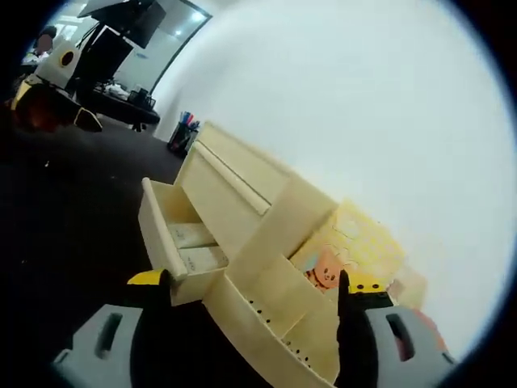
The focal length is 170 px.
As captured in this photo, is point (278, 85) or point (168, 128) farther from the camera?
point (168, 128)

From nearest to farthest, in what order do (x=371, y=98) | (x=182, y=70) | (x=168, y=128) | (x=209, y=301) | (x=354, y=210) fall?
1. (x=209, y=301)
2. (x=354, y=210)
3. (x=371, y=98)
4. (x=168, y=128)
5. (x=182, y=70)

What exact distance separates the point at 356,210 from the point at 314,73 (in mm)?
361

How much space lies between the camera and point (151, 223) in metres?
0.128

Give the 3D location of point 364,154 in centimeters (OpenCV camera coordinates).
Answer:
(19.4, -7.1, 25.7)

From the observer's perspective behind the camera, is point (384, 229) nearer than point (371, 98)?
Yes

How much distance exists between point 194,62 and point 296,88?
105.0cm

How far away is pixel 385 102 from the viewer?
0.763 ft

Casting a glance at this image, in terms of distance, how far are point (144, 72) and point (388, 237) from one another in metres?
2.646

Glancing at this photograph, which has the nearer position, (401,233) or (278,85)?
(401,233)

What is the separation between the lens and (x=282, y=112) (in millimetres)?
383

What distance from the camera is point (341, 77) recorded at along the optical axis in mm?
295

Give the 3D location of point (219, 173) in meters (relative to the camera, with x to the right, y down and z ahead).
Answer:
(-0.032, -0.018, 0.148)

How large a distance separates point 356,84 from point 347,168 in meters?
0.205

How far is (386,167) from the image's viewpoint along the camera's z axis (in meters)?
0.230

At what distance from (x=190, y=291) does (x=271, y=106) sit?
432mm

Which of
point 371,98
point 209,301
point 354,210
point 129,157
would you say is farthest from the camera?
point 129,157

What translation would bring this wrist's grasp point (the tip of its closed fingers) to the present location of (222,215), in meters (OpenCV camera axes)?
(-0.039, -0.037, 0.012)

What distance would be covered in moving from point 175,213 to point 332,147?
0.954ft

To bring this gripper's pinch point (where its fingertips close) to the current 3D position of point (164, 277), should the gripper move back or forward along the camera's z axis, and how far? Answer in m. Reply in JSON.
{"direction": "back", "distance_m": 0.038}

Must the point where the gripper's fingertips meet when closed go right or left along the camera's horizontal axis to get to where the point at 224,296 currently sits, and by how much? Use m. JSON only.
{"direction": "left", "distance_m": 0.037}

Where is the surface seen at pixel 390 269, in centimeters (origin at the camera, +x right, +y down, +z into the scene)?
(15.1, 8.5, 13.4)

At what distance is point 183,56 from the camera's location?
4.277 feet

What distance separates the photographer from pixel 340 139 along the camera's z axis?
28.9cm

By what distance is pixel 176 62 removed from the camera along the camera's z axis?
140.3 cm

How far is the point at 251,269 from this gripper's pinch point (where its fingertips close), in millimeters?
34

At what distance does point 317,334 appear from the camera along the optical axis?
0.401 feet
